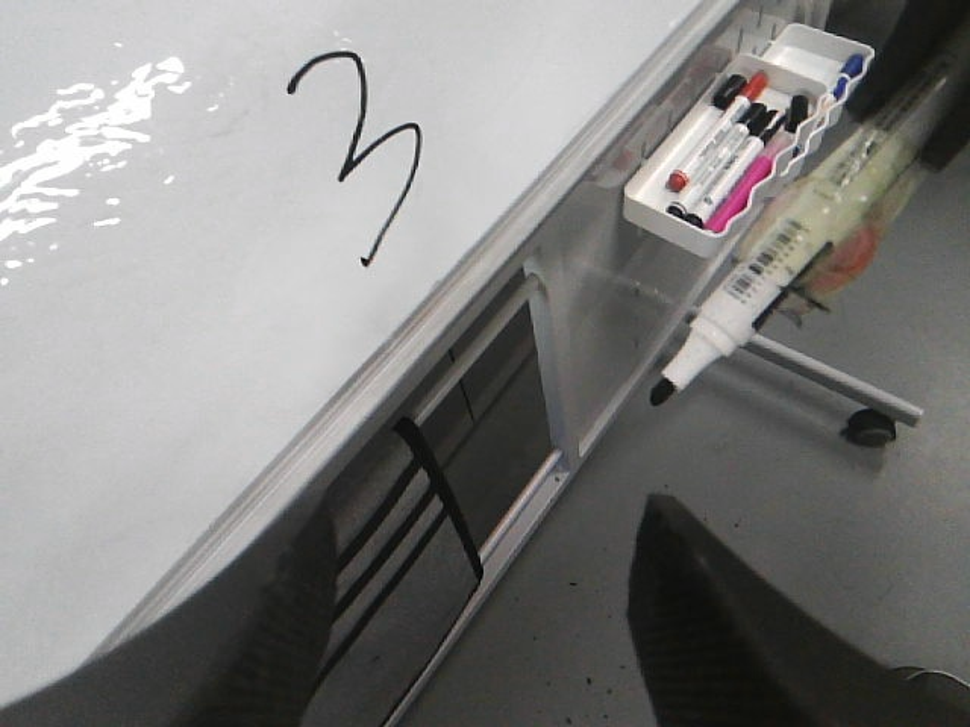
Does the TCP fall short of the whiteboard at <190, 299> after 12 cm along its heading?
Yes.
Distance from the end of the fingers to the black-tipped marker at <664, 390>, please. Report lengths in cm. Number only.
8.9
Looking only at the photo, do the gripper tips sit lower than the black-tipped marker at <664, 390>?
Yes.
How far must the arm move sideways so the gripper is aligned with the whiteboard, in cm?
11.3 to the left
